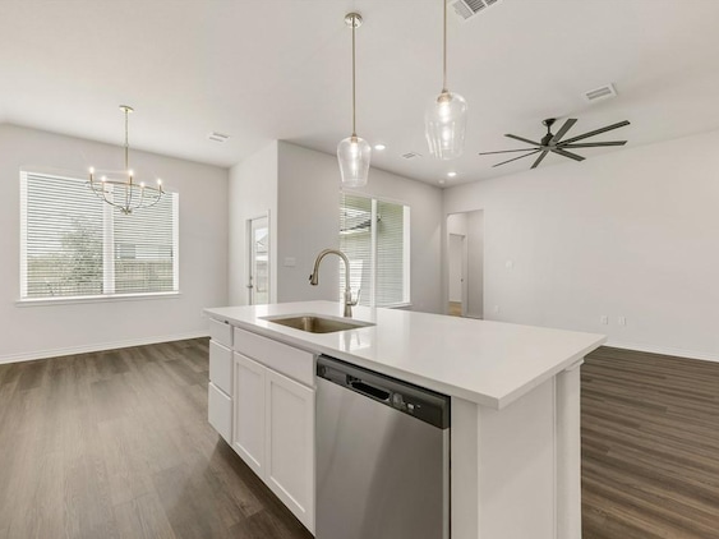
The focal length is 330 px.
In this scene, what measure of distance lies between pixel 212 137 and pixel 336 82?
2249mm

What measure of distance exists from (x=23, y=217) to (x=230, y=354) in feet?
14.3

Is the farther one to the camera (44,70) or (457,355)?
(44,70)

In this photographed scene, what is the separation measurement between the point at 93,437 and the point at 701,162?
719 centimetres

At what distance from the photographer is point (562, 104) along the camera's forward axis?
11.5 feet

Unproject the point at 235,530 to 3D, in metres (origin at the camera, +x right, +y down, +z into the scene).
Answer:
(-0.57, 1.22, 1.59)

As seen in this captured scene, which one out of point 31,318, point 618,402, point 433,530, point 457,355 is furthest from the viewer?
point 31,318

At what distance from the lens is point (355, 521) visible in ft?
4.00

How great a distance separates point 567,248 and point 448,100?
4890 millimetres

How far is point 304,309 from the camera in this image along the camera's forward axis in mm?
2512

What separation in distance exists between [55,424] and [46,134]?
13.0ft

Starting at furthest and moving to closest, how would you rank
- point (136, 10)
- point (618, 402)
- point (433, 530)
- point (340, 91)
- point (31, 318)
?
point (31, 318)
point (340, 91)
point (618, 402)
point (136, 10)
point (433, 530)

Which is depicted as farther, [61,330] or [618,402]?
[61,330]

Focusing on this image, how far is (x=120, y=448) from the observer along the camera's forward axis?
233cm

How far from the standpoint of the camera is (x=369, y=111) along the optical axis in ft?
12.6

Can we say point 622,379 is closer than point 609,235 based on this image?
Yes

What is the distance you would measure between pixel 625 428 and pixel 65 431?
4171mm

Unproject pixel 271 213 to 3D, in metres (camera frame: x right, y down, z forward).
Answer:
(-1.23, -0.78, 4.78)

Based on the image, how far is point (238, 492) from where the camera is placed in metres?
1.86

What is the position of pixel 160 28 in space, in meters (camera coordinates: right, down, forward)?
(-1.47, -1.78, 2.54)

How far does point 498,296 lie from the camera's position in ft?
21.3

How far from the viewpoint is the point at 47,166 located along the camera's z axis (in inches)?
181

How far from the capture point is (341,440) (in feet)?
4.13
